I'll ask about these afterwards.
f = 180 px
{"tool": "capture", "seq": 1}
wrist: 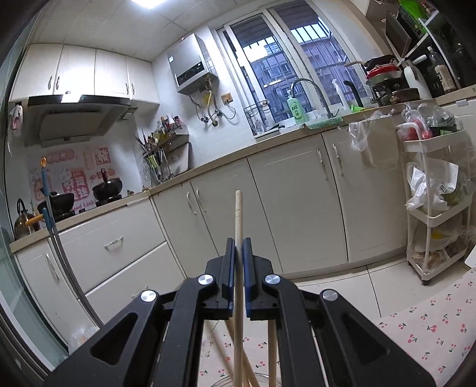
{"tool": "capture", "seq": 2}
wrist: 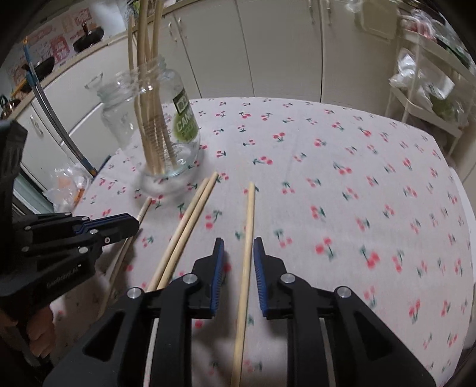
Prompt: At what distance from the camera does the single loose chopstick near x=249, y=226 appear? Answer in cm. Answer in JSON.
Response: {"result_cm": 14.1}

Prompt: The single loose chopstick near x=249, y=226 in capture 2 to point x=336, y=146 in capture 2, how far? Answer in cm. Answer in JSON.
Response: {"result_cm": 12.7}

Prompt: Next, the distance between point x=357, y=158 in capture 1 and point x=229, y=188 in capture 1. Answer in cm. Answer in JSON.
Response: {"result_cm": 64.2}

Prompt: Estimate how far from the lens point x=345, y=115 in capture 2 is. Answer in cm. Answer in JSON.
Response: {"result_cm": 19.5}

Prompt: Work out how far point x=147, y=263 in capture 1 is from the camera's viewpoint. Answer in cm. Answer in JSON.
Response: {"result_cm": 101.9}

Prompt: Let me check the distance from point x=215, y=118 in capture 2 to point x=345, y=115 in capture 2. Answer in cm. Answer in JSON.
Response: {"result_cm": 17.9}

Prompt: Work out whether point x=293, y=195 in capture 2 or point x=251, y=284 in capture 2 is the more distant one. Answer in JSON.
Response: {"result": "point x=293, y=195 in capture 2"}

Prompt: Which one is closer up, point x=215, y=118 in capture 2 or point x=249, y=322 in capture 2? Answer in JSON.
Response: {"result": "point x=249, y=322 in capture 2"}

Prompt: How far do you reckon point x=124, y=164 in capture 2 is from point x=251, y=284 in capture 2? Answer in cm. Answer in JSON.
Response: {"result_cm": 23.0}

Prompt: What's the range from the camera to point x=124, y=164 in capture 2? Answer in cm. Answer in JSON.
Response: {"result_cm": 22.2}

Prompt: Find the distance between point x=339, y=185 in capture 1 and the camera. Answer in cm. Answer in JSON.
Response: {"result_cm": 73.2}

